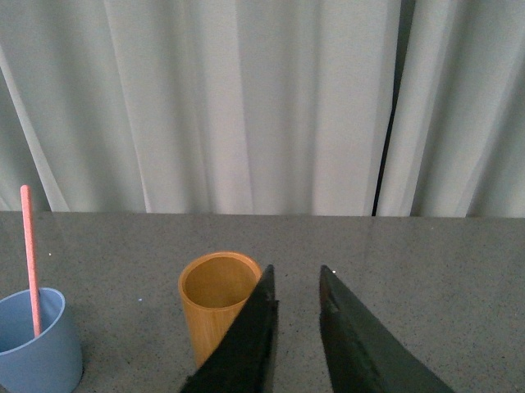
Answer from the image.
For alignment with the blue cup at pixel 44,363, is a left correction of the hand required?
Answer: yes
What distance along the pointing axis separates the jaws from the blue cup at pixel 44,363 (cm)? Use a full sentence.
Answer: Counting only the direction the gripper points, the blue cup at pixel 44,363 is ahead of the jaw tips by 11.0 cm.
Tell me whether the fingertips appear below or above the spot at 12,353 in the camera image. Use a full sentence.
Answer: The fingertips appear above the spot at 12,353 in the camera image.
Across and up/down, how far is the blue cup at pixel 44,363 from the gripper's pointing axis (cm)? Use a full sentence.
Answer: To line the gripper up with the blue cup at pixel 44,363 in its own frame, it should move 21.4 cm to the left and 21.6 cm down.
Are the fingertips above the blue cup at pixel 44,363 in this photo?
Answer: Yes.
